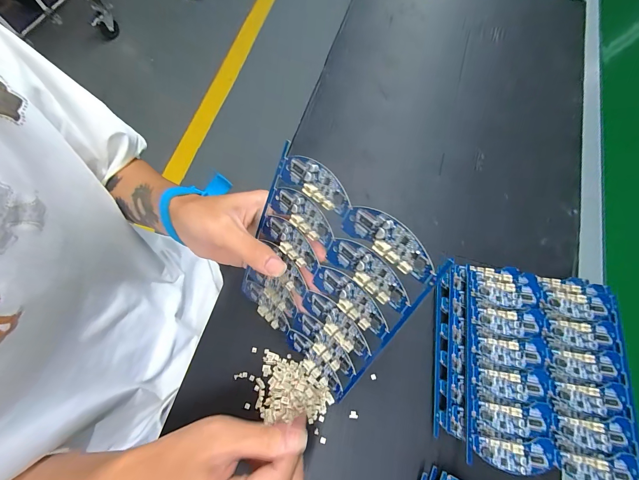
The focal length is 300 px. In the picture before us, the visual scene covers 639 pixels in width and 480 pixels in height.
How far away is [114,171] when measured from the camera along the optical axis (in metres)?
0.341

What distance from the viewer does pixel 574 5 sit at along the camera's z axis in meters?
0.469

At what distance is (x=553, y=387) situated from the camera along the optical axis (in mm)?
257

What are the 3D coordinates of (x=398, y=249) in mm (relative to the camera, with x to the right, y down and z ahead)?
(47, 6, 177)

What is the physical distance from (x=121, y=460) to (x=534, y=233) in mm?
446

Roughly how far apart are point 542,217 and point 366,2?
1.410 ft

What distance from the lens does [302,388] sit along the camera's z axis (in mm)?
295

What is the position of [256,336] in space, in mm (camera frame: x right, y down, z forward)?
(-67, 103, 318)

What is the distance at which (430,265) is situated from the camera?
0.545 ft

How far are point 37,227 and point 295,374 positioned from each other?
0.261 meters

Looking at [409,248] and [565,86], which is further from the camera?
[565,86]

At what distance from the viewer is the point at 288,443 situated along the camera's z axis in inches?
8.20

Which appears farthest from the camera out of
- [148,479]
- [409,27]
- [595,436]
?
[409,27]

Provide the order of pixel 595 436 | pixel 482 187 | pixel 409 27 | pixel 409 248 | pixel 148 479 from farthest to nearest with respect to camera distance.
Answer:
1. pixel 409 27
2. pixel 482 187
3. pixel 595 436
4. pixel 148 479
5. pixel 409 248

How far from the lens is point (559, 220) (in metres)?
0.350

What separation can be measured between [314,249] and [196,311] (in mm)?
322

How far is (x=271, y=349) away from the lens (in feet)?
1.024

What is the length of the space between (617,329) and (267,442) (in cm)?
32.0

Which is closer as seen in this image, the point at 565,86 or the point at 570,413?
the point at 570,413

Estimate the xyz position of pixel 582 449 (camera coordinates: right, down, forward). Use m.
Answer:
(0.214, 0.170, 0.243)

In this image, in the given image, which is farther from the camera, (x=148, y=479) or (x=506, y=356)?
(x=506, y=356)

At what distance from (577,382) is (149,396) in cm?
48.1

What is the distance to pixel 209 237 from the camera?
0.236 metres
